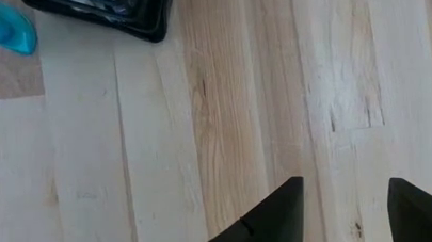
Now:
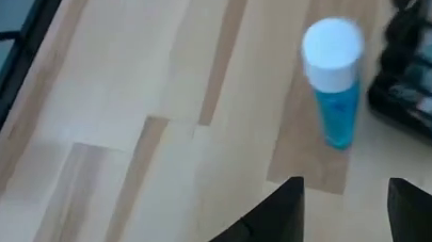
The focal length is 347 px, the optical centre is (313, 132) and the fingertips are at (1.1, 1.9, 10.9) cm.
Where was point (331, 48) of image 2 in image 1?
out of view
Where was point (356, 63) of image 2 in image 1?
out of view
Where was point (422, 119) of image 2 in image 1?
[91, 11]
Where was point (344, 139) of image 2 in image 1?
[25, 44]
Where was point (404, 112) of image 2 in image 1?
[71, 8]
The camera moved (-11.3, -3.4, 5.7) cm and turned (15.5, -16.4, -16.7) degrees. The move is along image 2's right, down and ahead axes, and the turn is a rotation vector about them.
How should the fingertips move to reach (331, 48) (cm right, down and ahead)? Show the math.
Match in image 1: out of view, so can't triangulate
Depth ≈ 12.6 cm
Right of the camera = (x - centre x) * depth / focal length = (331 - 313) * 12.6 / 347 = 0.7 cm
Down from the camera = (y - centre y) * depth / focal length = (48 - 132) * 12.6 / 347 = -3.1 cm
Offset = (right, down, depth) - fingertips = (0.7, -3.1, 12.6) - (1.1, 1.9, 10.9) = (-0.4, -5.0, 1.7) cm
Between the fingers? no
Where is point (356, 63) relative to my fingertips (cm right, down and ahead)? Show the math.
Match in image 1: out of view, so can't triangulate
Depth ≈ 12.9 cm
Right of the camera = (x - centre x) * depth / focal length = (356 - 313) * 12.9 / 347 = 1.6 cm
Down from the camera = (y - centre y) * depth / focal length = (63 - 132) * 12.9 / 347 = -2.6 cm
Offset = (right, down, depth) - fingertips = (1.6, -2.6, 12.9) - (1.1, 1.9, 10.9) = (0.5, -4.5, 2.0) cm
Between the fingers? no
